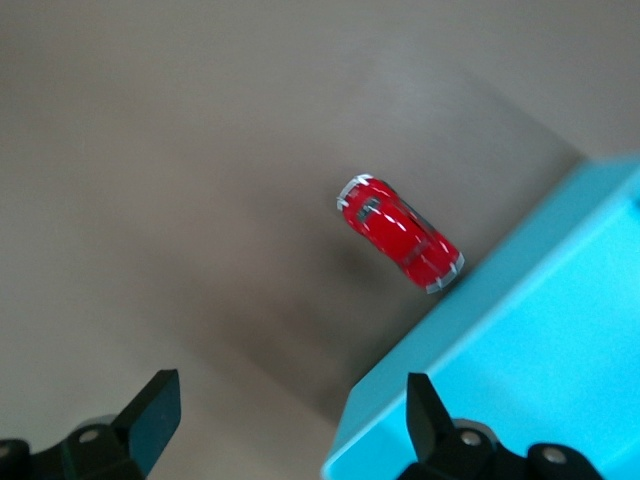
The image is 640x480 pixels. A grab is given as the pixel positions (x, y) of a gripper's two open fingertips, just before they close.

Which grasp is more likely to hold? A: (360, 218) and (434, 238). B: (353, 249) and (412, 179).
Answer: B

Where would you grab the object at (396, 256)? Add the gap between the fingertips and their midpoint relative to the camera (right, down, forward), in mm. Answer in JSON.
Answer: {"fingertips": [[374, 256], [426, 202]], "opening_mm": 64, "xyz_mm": [66, -10, 332]}

